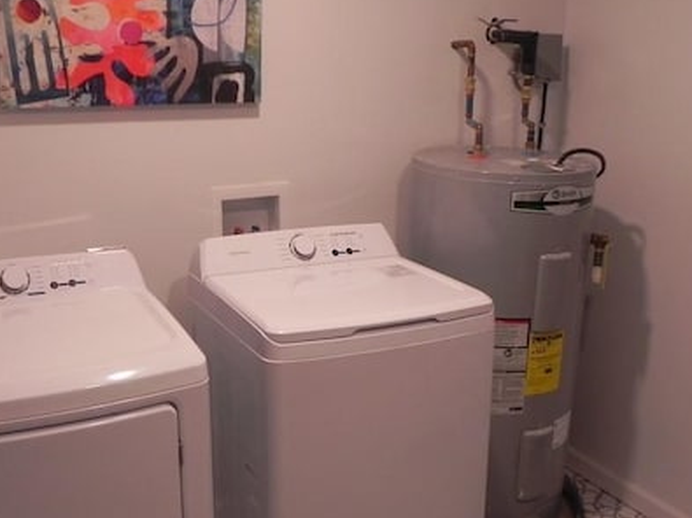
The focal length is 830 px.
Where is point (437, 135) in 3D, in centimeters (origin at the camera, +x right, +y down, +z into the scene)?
(27, -37, 250)

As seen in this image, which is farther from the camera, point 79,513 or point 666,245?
point 666,245

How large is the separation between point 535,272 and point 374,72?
0.74 meters

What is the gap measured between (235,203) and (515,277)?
0.77 metres

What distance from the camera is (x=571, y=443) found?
2.78m

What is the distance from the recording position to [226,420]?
6.03 feet

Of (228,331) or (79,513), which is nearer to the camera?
(79,513)

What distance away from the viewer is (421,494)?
180 centimetres

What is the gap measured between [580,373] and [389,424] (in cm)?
121

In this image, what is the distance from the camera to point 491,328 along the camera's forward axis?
1.81 meters

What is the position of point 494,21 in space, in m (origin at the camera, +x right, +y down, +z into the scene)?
(0.44, -0.70, 2.47)

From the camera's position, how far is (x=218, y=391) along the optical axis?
6.16 feet

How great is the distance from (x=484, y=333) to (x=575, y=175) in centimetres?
54

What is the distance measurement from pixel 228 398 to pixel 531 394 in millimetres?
835

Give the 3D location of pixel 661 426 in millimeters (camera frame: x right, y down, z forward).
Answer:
(923, 491, 2444)

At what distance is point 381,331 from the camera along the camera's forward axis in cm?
165

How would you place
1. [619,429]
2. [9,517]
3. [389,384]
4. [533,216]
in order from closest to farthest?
[9,517] → [389,384] → [533,216] → [619,429]

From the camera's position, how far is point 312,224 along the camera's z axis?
235 cm

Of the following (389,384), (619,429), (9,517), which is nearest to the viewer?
(9,517)

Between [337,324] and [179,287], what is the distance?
724mm

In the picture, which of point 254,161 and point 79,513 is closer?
point 79,513

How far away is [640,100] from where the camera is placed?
240 cm

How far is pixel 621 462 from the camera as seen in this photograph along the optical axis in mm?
2587
